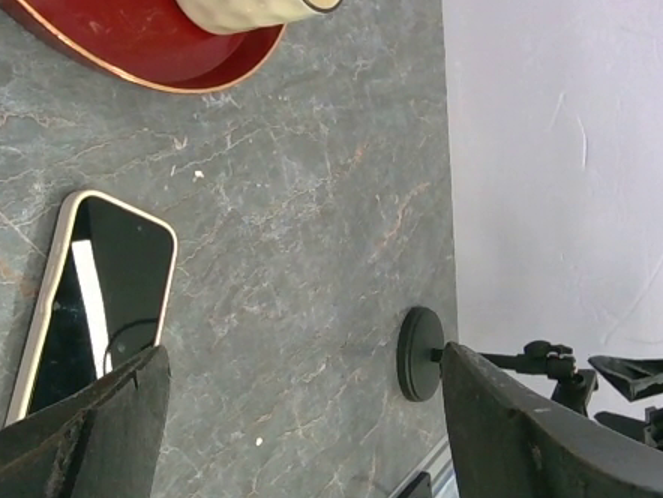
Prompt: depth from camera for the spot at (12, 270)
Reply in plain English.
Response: The spot at (12, 270) sits 274 millimeters from the camera.

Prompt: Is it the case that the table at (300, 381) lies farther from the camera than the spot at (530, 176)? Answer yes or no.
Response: no

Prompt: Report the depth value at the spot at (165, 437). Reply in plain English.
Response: Relative to the camera, the spot at (165, 437) sits at a depth of 356 millimeters.

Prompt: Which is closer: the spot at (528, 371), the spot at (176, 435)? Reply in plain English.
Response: The nearer to the camera, of the spot at (528, 371) and the spot at (176, 435), is the spot at (176, 435).

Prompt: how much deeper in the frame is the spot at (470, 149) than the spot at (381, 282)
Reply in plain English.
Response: Along the depth axis, the spot at (470, 149) lies beyond the spot at (381, 282) by 217 millimeters.

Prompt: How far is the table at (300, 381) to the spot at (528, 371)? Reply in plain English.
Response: Straight-line distance, the table at (300, 381) to the spot at (528, 371): 275 millimeters.

